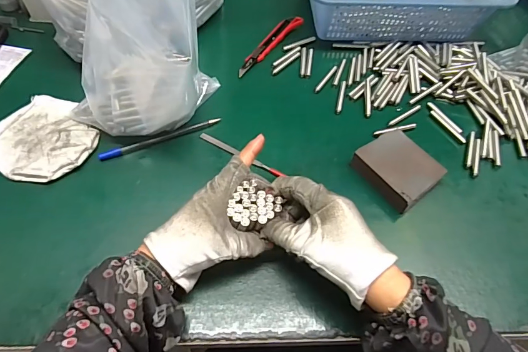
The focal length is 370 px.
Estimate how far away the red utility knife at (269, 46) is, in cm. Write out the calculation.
Edges: (238, 76), (302, 18)
Physical size across the view ≈ 12.9 cm
Size in the image = sqrt((302 - 238)^2 + (76 - 18)^2) = 86 px
Distance = focal length * physical size / size in the image = 370 * 12.9 / 86 = 55.5 cm
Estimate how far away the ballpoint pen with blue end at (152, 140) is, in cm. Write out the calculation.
Edges: (98, 158), (221, 120)
Physical size across the view ≈ 15.2 cm
Size in the image = sqrt((221 - 98)^2 + (158 - 120)^2) = 129 px
Distance = focal length * physical size / size in the image = 370 * 15.2 / 129 = 43.6 cm
